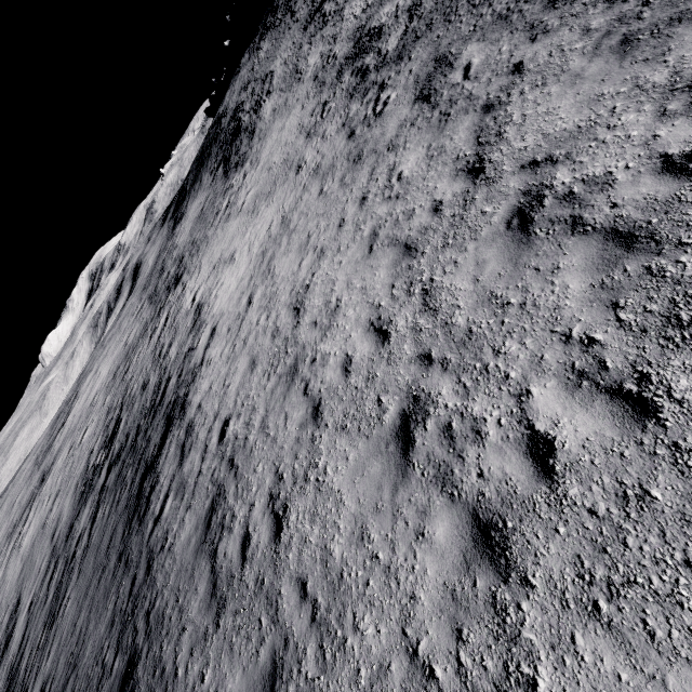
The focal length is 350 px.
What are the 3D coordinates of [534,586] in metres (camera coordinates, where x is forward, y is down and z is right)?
(3.43, 2.39, 1.87)

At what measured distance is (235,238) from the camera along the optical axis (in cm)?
2169

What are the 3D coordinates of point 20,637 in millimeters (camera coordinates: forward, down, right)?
(17375, 14633, -16371)

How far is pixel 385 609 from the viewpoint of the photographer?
14.2 ft

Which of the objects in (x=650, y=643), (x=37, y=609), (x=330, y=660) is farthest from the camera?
(x=37, y=609)

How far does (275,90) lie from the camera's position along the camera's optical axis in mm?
35719

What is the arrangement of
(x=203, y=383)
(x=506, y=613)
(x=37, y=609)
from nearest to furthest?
1. (x=506, y=613)
2. (x=203, y=383)
3. (x=37, y=609)

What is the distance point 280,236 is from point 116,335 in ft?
131

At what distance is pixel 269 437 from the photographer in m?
8.08

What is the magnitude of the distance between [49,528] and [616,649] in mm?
29662

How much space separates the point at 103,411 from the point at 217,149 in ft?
129

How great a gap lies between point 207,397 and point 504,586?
1072 centimetres

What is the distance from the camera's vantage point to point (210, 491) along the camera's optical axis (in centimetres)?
891

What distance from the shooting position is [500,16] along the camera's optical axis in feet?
33.8

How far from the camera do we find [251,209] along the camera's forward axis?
22469mm

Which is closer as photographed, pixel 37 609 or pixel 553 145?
pixel 553 145

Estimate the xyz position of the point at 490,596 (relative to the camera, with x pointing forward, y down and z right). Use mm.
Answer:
(3646, 2638, 1521)

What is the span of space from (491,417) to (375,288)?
14.1ft

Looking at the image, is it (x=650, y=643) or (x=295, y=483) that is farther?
(x=295, y=483)

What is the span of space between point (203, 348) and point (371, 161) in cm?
1012

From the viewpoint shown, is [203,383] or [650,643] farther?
[203,383]

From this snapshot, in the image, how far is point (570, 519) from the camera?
3488 mm

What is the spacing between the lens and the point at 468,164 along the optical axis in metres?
7.76
